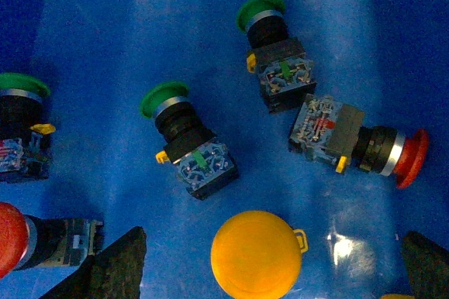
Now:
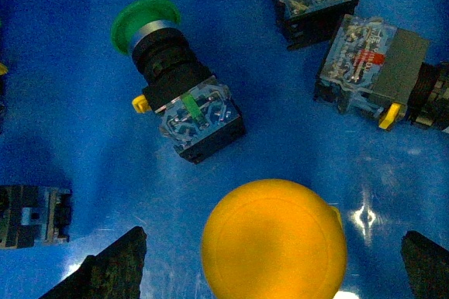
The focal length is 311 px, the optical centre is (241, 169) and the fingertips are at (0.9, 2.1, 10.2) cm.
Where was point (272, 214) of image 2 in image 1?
[255, 231]
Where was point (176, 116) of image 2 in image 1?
[188, 166]
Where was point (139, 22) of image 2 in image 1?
[161, 98]
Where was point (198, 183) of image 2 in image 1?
[204, 215]
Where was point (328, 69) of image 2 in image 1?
[296, 131]
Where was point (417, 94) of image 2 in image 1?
[358, 149]
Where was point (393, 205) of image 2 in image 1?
[349, 229]
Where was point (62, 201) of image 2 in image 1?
[97, 231]
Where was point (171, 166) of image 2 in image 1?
[183, 202]
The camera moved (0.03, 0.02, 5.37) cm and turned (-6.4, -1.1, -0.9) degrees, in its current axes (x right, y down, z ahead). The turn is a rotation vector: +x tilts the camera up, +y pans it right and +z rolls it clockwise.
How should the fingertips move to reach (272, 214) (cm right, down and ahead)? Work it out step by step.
Same point in image 1: (255, 231)
Lens distortion: small
Without the rotation = (255, 231) rotated by (6.4, 1.1, 0.9) degrees = (260, 196)
Shift in y = 196 - 214 = -18 px
Pixels from centre = 196 - 169 = 27 px
Depth = (focal length * move down - pixels from centre * move ahead) / shift = (311 * 0.02 - 27 * 5.37) / (-18) = (6.22 - 144.99) / (-18) = -138.77 / (-18) = 7.7 cm
Right of the camera = (x - centre x) * depth / focal length = (272 - 241) * 7.7 / 311 = 0.8 cm
Down from the camera = (y - centre y) * depth / focal length = (214 - 169) * 7.7 / 311 = 1.1 cm
From the fingertips = (right, down, depth) - fingertips = (0.8, 1.1, 7.7) - (0.9, 2.1, 10.2) = (-0.1, -1.0, -2.5) cm
Would closing now pinch that exact spot? no
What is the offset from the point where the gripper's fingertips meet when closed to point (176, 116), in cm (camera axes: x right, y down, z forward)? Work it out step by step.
Same point in image 1: (188, 166)
Lens distortion: small
Without the rotation = (188, 166) rotated by (6.4, 1.1, 0.9) degrees = (194, 130)
Shift in x = 194 - 176 = 18 px
Pixels from centre = 194 - 241 = -47 px
Depth = (focal length * move right - pixels from centre * move ahead) / shift = (311 * 0.03 - (-47) * 5.37) / 18 = (9.33 - (-252.39)) / 18 = 261.72 / 18 = 14.5 cm
Right of the camera = (x - centre x) * depth / focal length = (176 - 241) * 14.5 / 311 = -3.0 cm
Down from the camera = (y - centre y) * depth / focal length = (116 - 169) * 14.5 / 311 = -2.5 cm
From the fingertips = (right, down, depth) - fingertips = (-3.0, -2.5, 14.5) - (0.9, 2.1, 10.2) = (-3.9, -4.6, 4.3) cm
Would closing now pinch that exact spot? no
